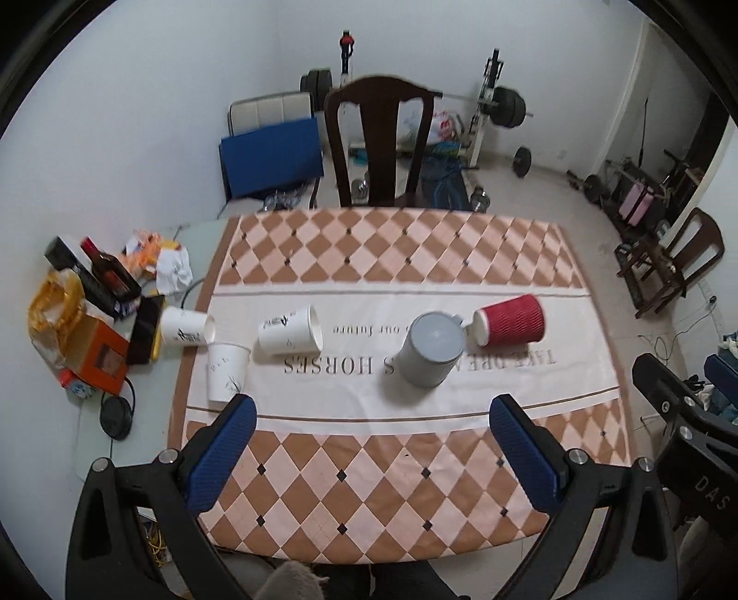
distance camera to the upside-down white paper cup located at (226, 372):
0.39 metres
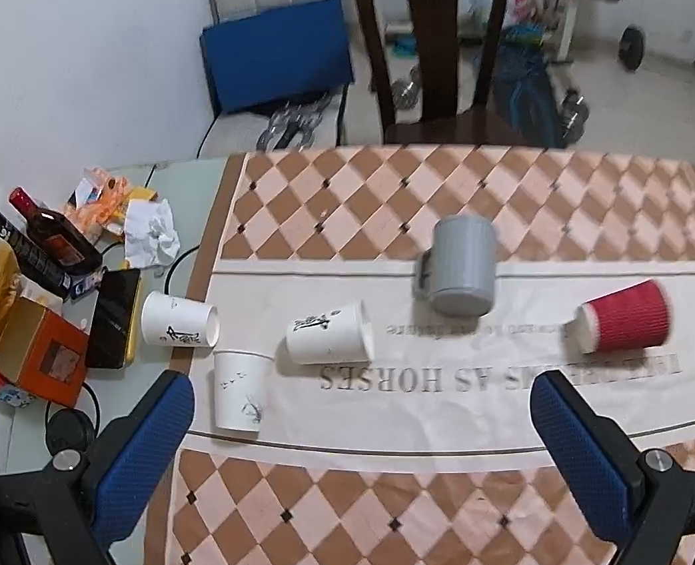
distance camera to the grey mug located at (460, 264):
0.47 metres
